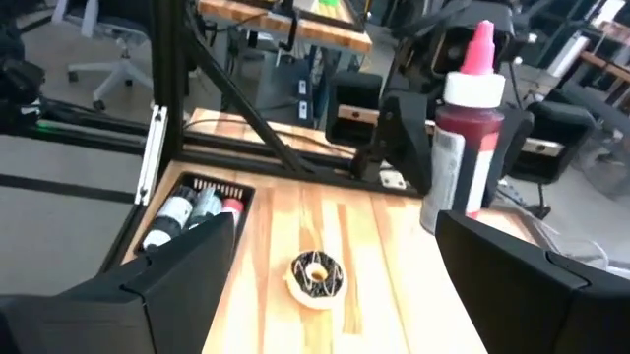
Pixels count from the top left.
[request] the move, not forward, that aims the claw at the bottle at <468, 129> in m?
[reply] 0.068 m to the right / 0.021 m up
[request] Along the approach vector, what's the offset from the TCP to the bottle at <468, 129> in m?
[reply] 0.066 m
